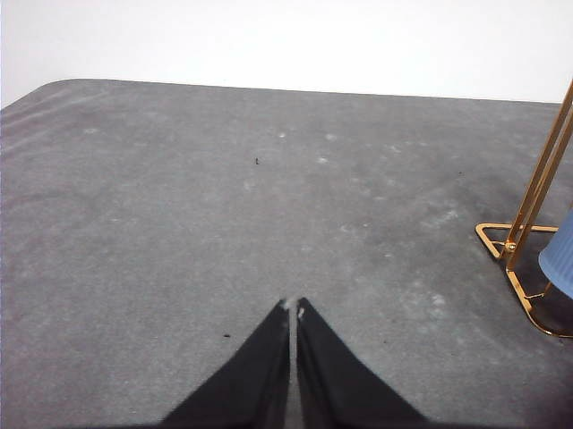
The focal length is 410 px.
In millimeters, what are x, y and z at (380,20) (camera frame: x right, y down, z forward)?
(140, -311, 651)

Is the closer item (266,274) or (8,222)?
(266,274)

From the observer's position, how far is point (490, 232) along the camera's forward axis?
372 mm

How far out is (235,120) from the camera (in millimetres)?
574

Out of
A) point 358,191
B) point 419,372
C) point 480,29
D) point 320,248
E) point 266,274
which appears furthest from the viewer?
point 480,29

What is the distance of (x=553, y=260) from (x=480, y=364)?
0.266 feet

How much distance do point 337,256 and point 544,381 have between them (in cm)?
15.9

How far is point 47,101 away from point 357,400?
2.194 ft

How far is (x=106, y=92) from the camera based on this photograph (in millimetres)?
642

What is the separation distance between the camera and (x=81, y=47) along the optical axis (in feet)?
2.18

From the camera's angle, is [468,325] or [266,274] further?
[266,274]

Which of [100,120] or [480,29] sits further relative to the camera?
[480,29]

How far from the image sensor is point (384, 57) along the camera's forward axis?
0.68m

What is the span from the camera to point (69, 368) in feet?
0.77

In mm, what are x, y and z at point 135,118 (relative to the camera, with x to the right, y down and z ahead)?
(-215, -132, 557)

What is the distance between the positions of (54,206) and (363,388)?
37.6cm

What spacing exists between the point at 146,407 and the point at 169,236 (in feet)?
0.50

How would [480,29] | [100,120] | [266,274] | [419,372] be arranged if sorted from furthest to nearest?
[480,29] > [100,120] > [266,274] > [419,372]

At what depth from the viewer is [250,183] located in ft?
1.39

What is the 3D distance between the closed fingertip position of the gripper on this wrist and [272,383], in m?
0.04

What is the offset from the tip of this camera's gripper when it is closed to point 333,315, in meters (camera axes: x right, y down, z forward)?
(0.027, 0.040, 0.154)

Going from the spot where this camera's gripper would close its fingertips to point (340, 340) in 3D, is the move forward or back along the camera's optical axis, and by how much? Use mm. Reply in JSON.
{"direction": "back", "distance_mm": 31}

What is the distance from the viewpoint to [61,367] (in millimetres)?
234

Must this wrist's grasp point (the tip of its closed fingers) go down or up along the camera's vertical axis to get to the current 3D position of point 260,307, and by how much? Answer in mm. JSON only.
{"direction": "down", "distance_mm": 34}

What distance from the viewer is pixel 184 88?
2.236 ft

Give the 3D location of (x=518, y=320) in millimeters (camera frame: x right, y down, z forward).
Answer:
(157, 74, 284)

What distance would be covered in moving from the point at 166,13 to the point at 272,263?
51.0 cm
